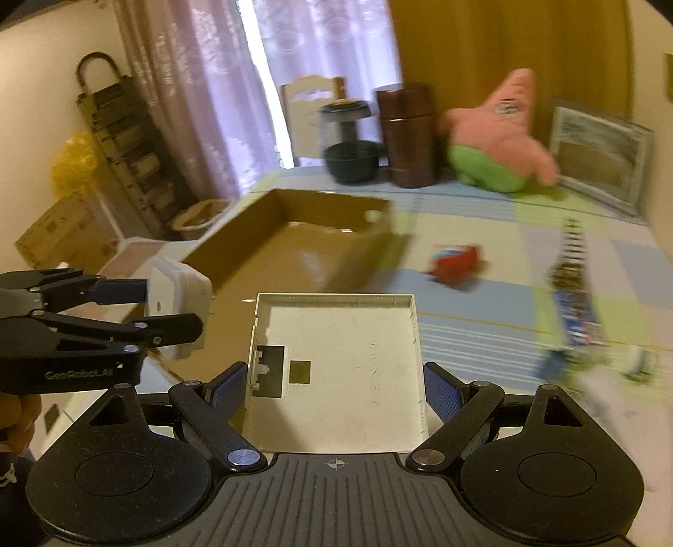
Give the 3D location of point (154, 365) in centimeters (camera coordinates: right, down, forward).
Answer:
(-23.1, 9.5, 34.8)

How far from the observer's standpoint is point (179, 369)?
1.097 feet

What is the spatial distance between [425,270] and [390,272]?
0.149ft

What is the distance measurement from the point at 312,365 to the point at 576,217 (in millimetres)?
519

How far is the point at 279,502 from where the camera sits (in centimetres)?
4.3

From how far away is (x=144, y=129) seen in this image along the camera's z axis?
1.72 m

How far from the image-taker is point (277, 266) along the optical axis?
1.474 feet

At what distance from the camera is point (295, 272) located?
431 mm

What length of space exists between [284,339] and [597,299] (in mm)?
372

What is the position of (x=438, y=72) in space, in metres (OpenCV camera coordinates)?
(0.198, -0.419, 0.474)

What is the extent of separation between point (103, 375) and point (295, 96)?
4.668 ft

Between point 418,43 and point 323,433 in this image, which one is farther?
point 418,43

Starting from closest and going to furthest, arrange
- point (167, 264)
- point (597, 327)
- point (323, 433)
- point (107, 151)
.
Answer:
point (323, 433) → point (167, 264) → point (597, 327) → point (107, 151)

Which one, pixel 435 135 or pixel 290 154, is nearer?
pixel 435 135

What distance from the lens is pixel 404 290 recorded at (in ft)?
1.22

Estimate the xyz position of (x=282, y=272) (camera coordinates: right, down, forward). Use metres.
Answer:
(-0.073, -0.026, 0.438)

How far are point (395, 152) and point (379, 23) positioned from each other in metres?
1.03

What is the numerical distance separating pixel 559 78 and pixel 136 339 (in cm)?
72.0

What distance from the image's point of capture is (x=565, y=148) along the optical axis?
0.43 m

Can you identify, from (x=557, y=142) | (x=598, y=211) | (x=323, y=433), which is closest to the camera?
(x=323, y=433)

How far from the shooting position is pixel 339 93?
3.455ft

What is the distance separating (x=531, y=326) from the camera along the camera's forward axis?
290mm

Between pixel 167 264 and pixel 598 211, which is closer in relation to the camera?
pixel 167 264
